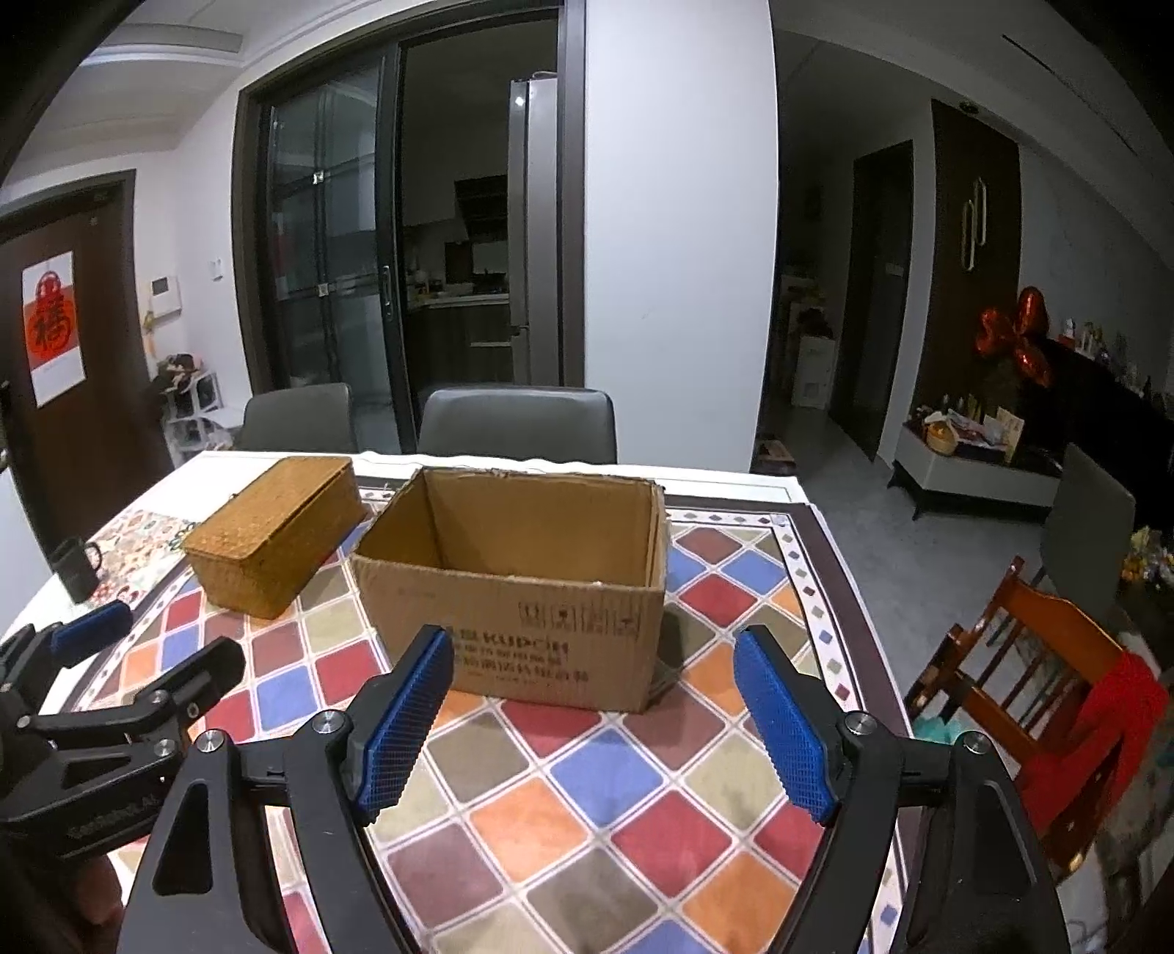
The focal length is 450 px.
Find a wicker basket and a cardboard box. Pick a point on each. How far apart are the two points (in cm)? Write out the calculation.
Wicker basket: pixel (254, 555), depth ≈ 39.4 cm
Cardboard box: pixel (503, 597), depth ≈ 29.3 cm
Difference across the image ≈ 31.2 cm
Depth difference = 39.4 - 29.3 = 10.1 cm
Straight-line distance = √(difference across the image² + depth difference²) = √(31.2² + 10.1²) = 32.8 cm
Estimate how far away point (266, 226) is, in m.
1.31
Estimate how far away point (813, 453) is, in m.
2.58
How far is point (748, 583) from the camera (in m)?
0.50
